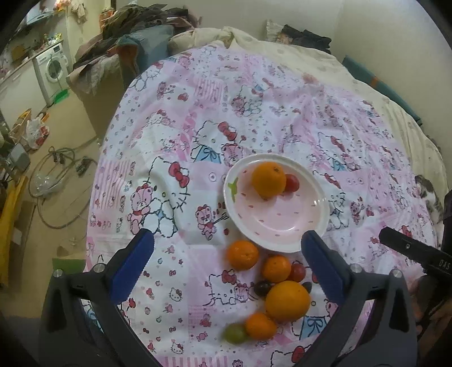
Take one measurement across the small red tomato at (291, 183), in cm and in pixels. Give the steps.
Actual size ≈ 3.4 cm
Edge pixels: (291, 192), (292, 174)
Apparent size = sqrt((292 - 291)^2 + (192 - 174)^2) = 18 px
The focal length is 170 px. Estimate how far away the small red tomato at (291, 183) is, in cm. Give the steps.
Distance = focal length * actual size / apparent size = 170 * 3.4 / 18 = 32.1 cm
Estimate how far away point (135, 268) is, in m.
0.07
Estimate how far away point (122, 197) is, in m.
0.25
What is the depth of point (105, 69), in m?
0.44
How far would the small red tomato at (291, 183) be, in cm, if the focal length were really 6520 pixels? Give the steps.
Distance = focal length * actual size / apparent size = 6520 * 3.4 / 18 = 1231.6 cm
